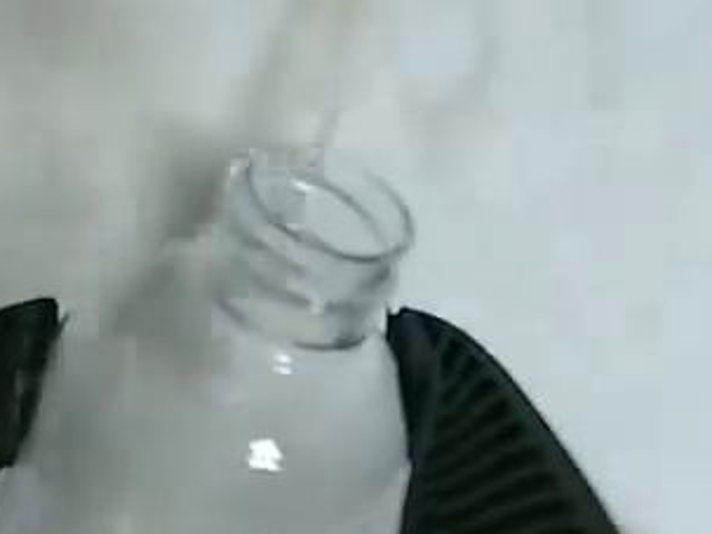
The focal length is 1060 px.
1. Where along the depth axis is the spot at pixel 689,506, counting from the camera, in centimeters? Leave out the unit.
24.1
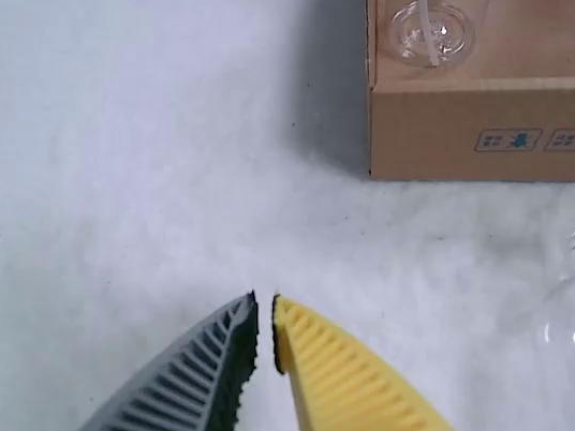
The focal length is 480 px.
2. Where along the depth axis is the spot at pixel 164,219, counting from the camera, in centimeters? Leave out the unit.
20.6
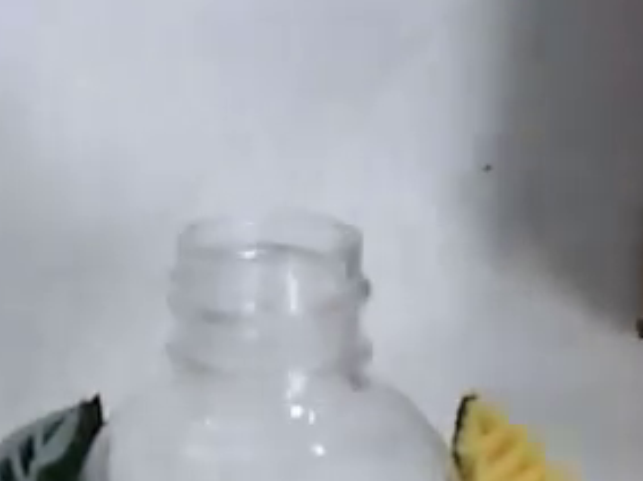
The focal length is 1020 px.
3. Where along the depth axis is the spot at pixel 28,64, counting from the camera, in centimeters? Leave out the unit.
22.6
